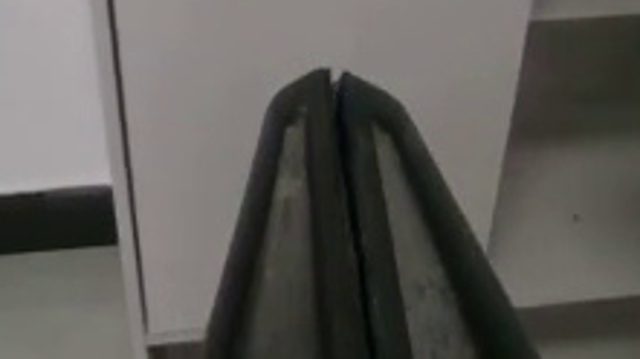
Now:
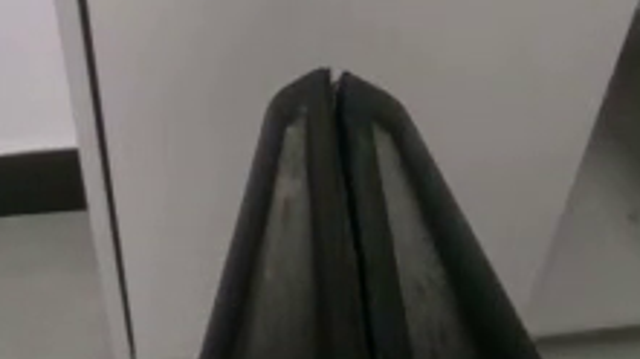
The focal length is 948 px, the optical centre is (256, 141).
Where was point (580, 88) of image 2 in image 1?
[500, 78]
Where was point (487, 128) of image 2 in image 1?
[431, 112]
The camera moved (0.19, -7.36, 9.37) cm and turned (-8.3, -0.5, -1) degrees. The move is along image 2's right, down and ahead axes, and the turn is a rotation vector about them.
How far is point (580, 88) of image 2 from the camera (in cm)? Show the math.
In image 1: (500, 78)
Lens distortion: small
With the camera's turn undone = (500, 78) rotated by (8.3, 0.5, 1) degrees = (516, -58)
Disparity in y = -58 - 88 = -146 px
Pixels from centre = -58 - 141 = -199 px
Depth = (focal length · move down - pixels from centre · move ahead) / disparity = (948 · (-7.36) - (-199) · 9.37) / (-146) = (-6977.28 - (-1864.63)) / (-146) = -5112.65 / (-146) = 35.0 cm
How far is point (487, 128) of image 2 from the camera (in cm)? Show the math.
In image 1: (431, 112)
Lens distortion: small
With the camera's turn undone = (431, 112) rotated by (8.3, 0.5, 1) degrees = (444, -24)
Disparity in y = -24 - 128 = -152 px
Pixels from centre = -24 - 141 = -165 px
Depth = (focal length · move down - pixels from centre · move ahead) / disparity = (948 · (-7.36) - (-165) · 9.37) / (-152) = (-6977.28 - (-1546.05)) / (-152) = -5431.23 / (-152) = 35.7 cm
